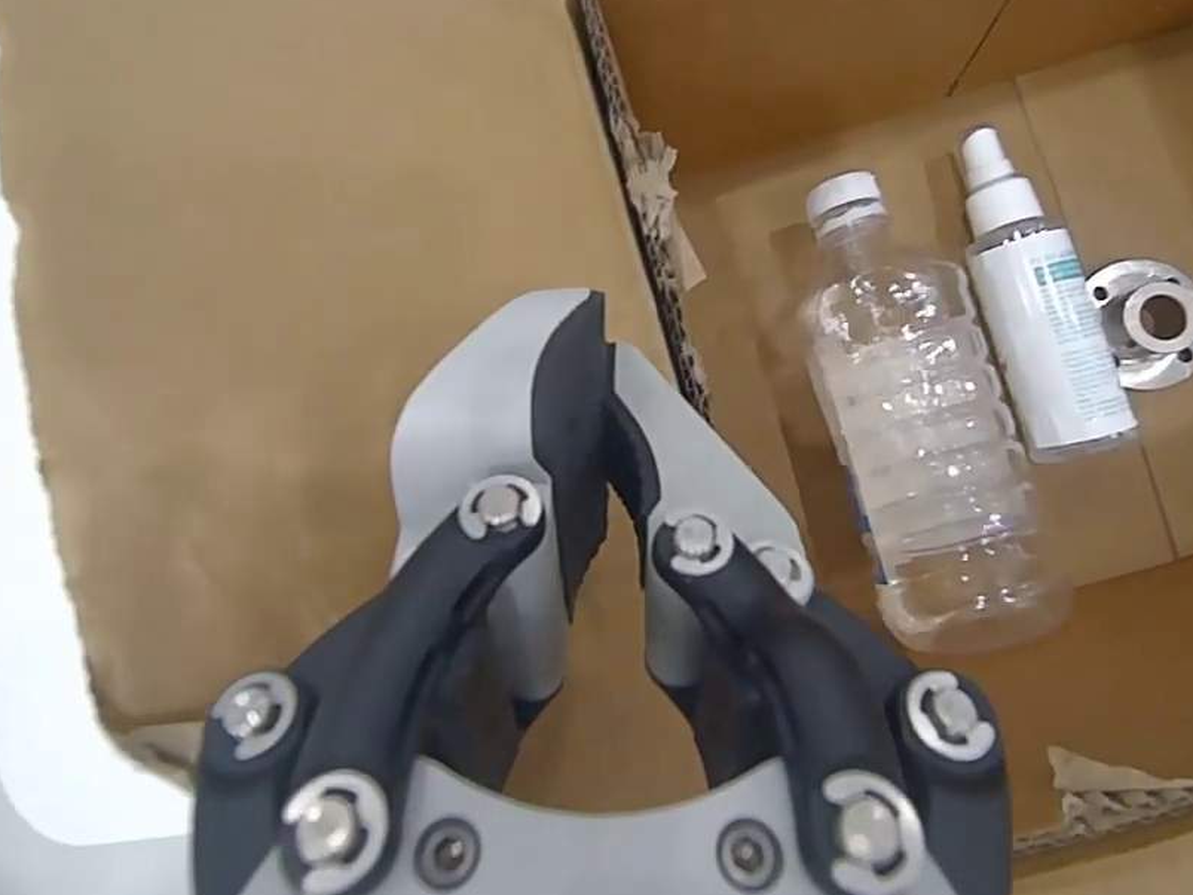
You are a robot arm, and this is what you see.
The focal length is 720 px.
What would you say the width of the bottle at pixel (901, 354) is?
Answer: I'd estimate 6.6 centimeters.
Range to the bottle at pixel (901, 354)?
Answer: Roughly 27.5 centimeters from the viewpoint.
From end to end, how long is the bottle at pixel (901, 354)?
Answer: It measures roughly 18.3 centimeters.
